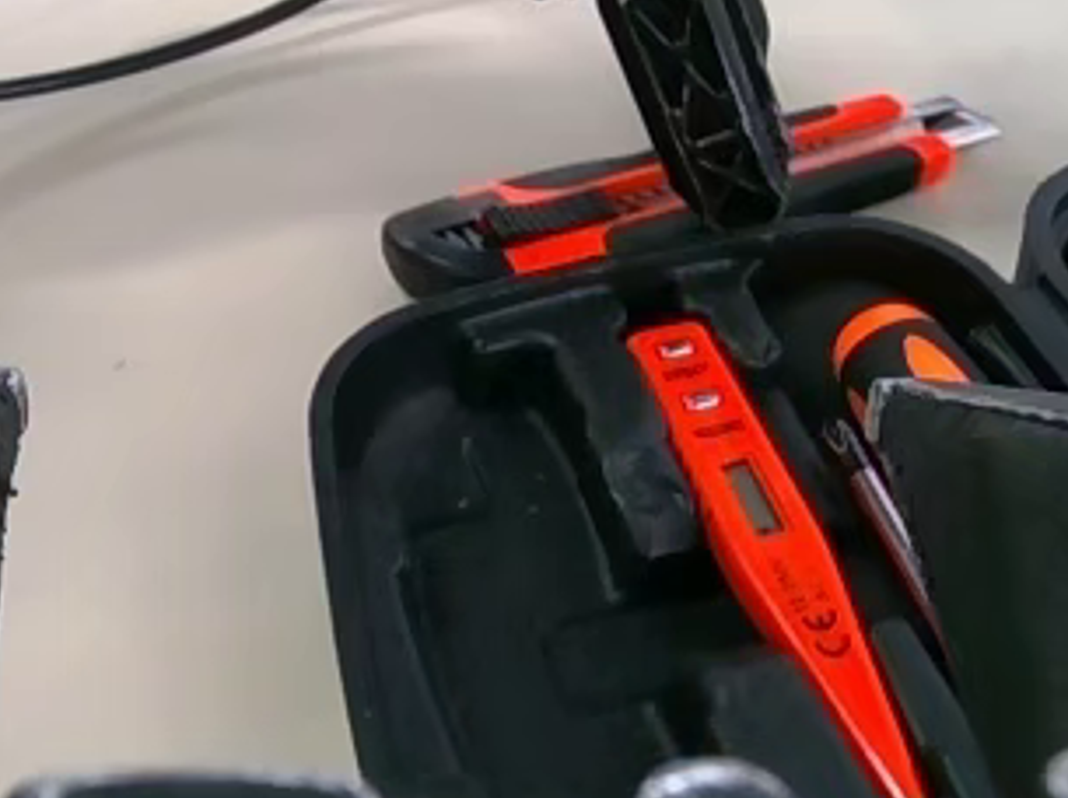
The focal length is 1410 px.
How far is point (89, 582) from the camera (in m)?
0.267
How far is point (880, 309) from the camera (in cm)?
27.4
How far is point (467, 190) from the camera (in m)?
0.343
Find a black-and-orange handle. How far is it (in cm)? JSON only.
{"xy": [768, 540], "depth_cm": 23.7}
